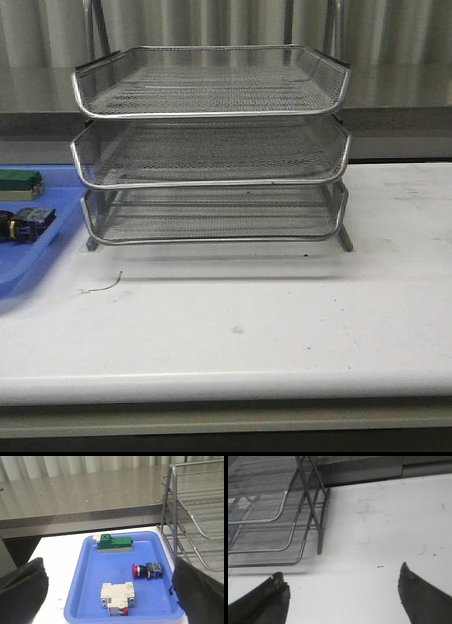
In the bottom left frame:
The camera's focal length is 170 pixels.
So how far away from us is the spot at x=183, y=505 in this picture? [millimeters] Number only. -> 393
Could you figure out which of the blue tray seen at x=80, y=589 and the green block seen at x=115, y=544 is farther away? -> green block
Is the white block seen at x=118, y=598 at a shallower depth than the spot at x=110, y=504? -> yes
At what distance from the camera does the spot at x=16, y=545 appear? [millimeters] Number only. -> 742
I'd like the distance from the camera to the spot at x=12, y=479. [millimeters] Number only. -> 1220
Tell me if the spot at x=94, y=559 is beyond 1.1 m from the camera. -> no
